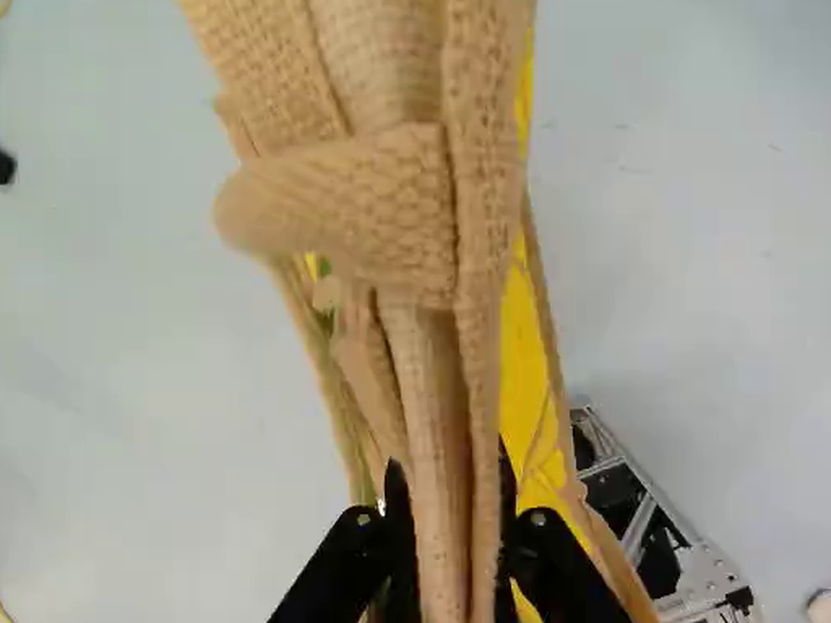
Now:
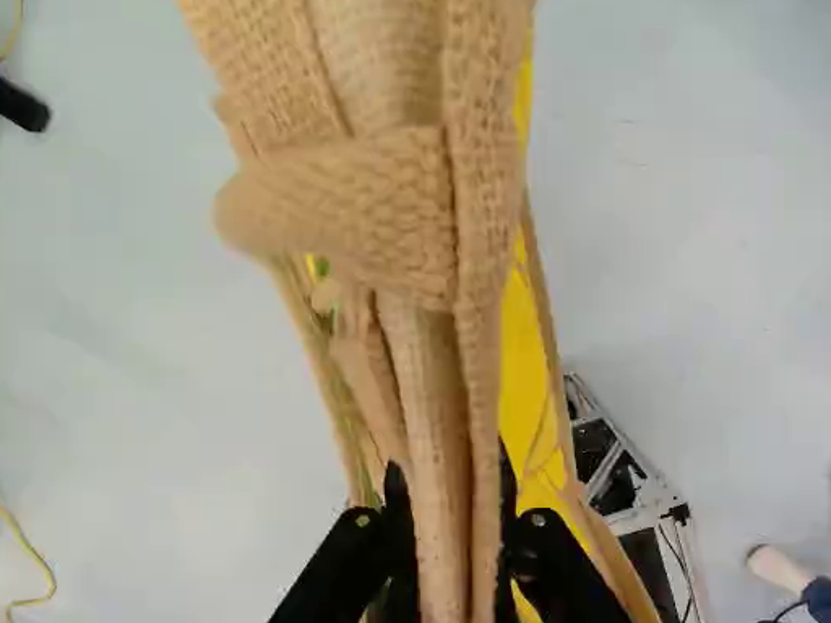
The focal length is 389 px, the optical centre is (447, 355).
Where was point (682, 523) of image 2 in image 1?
[744, 611]
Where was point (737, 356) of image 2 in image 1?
[774, 376]
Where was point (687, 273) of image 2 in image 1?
[707, 286]
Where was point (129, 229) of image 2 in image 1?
[98, 278]
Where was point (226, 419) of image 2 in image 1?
[207, 476]
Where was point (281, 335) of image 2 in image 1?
[262, 381]
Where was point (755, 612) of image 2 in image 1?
out of view
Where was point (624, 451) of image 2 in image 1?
[657, 509]
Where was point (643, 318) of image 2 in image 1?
[661, 340]
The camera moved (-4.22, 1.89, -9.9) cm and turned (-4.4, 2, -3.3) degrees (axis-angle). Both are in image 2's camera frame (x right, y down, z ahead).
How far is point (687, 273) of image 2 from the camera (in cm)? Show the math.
Same point in image 1: (707, 286)
Lens distortion: small
Without the rotation = (707, 286) rotated by (4.4, -2, 3.3) degrees = (696, 271)
Parallax in x = 696 - 687 = 9 px, too small to triangulate
Depth ≈ 94.0 cm
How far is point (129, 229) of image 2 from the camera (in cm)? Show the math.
Same point in image 1: (98, 278)
Lens distortion: small
Without the rotation = (98, 278) rotated by (4.4, -2, 3.3) degrees = (71, 222)
Parallax in x = 71 - 129 = -58 px
Pixels from centre = 71 - 447 = -376 px
Depth = (focal length · move right - pixels from centre · move ahead) / parallax = (389 · (-4.22) - (-376) · (-9.9)) / (-58) = (-1641.58 - 3722.4) / (-58) = -5363.98 / (-58) = 92.5 cm
